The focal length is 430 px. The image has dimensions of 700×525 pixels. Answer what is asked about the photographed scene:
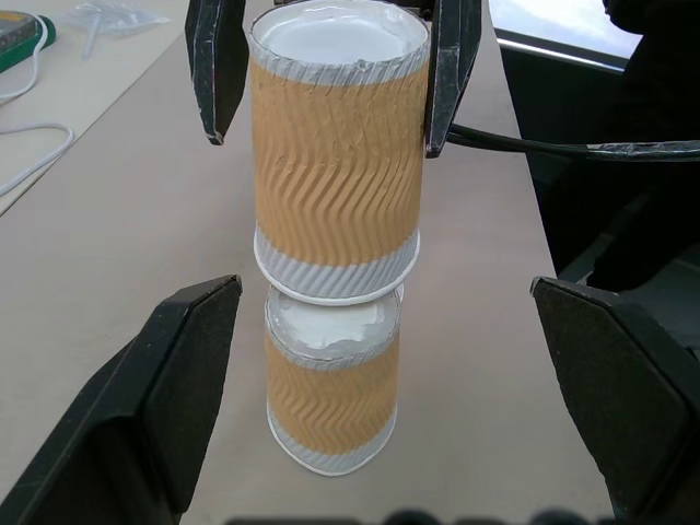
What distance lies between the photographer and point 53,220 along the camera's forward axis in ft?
0.988

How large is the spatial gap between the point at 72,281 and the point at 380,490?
0.220 m

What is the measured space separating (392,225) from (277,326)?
0.185 ft

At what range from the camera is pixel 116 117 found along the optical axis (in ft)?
1.290

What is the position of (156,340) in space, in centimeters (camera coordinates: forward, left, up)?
(6.8, 3.1, -1.2)

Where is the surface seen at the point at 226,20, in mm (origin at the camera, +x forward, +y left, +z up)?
(127, 37, 73)

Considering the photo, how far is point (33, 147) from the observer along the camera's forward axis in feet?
1.176

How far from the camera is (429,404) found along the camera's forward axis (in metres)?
0.218

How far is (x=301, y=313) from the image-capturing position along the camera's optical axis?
0.150 metres

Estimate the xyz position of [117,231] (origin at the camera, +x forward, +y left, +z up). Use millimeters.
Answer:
(296, 162, 23)

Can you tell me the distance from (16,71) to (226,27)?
1.519 ft

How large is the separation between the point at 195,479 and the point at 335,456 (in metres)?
0.126

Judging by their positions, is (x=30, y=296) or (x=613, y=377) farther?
(x=30, y=296)

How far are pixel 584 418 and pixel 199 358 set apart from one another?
0.237ft

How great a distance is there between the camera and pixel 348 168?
115mm

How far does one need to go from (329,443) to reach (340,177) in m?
0.120

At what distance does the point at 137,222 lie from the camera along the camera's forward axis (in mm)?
303

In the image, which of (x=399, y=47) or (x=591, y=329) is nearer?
(x=591, y=329)

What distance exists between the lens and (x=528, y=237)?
30.6 centimetres

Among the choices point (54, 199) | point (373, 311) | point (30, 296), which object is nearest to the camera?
point (373, 311)

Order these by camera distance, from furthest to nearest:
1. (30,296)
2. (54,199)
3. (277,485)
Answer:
(54,199)
(30,296)
(277,485)

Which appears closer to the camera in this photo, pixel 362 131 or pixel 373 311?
pixel 362 131

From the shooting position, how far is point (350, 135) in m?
0.110
